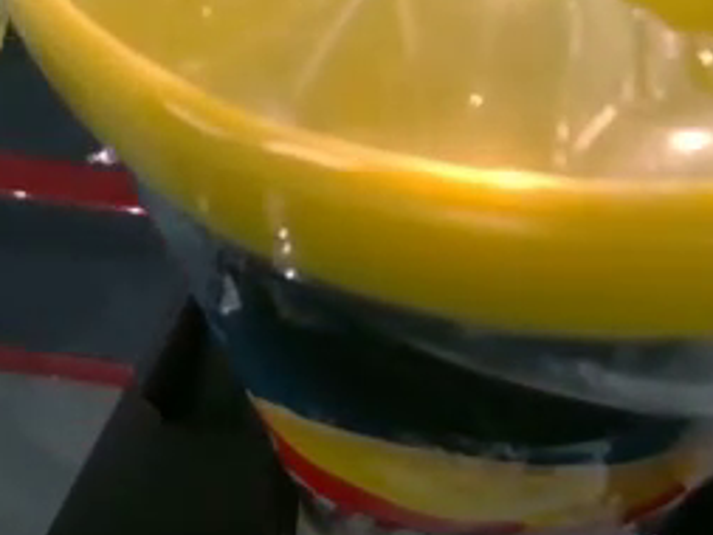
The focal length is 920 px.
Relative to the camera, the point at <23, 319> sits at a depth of 113.8 centimeters.
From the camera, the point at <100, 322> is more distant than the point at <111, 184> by 35.3 centimeters.
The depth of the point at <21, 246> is 116.9 centimeters.
